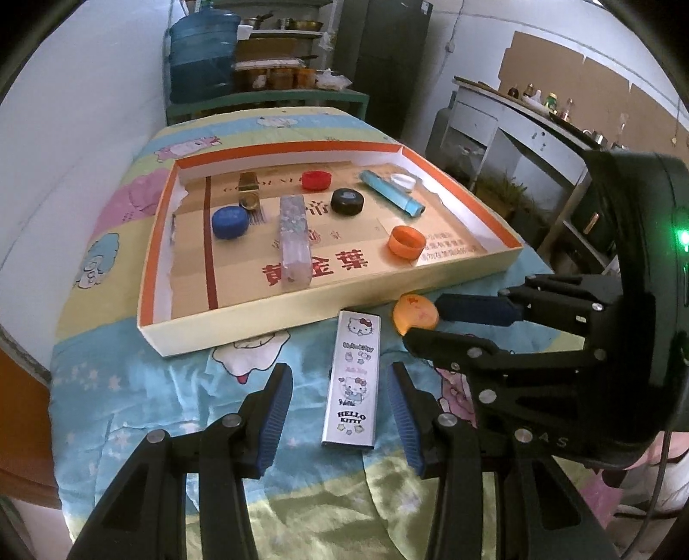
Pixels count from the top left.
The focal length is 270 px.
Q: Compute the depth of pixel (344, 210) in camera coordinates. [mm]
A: Approximately 225 millimeters.
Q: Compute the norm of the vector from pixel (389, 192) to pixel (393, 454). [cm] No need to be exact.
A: Approximately 23 centimeters.
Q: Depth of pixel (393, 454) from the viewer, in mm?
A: Approximately 116 millimeters.
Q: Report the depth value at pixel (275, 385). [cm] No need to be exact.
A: Approximately 10 centimeters.
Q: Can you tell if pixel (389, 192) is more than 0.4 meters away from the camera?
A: No.
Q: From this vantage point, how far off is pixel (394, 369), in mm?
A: Approximately 109 millimeters.
